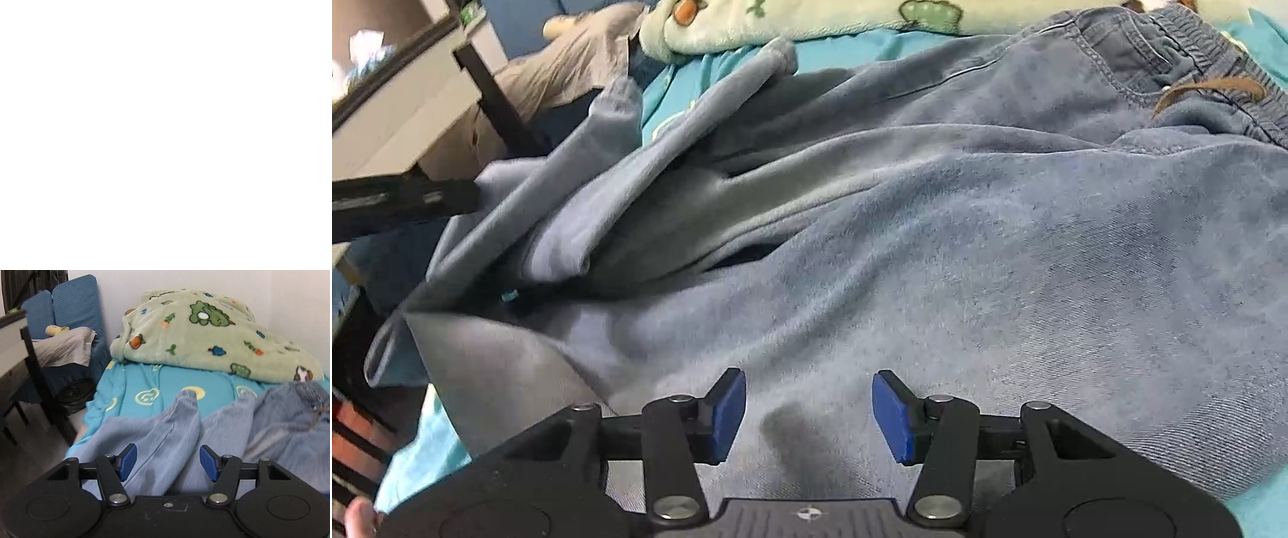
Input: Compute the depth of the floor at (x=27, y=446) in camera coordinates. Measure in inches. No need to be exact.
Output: The floor at (x=27, y=446) sits about 32 inches away.
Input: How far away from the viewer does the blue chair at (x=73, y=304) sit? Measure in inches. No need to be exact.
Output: I'd say 33 inches.
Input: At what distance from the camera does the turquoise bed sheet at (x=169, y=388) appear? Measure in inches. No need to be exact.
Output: About 19 inches.
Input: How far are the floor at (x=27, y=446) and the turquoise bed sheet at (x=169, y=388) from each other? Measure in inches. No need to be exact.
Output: About 40 inches.
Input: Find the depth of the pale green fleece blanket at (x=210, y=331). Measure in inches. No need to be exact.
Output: It's 22 inches away.
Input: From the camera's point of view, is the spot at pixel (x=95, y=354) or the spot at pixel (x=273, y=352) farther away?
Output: The spot at pixel (x=95, y=354) is deeper.
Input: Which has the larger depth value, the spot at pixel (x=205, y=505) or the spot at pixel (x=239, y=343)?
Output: I'd go with the spot at pixel (x=239, y=343).
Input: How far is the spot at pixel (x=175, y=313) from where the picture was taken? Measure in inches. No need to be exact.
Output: Its depth is about 23 inches.
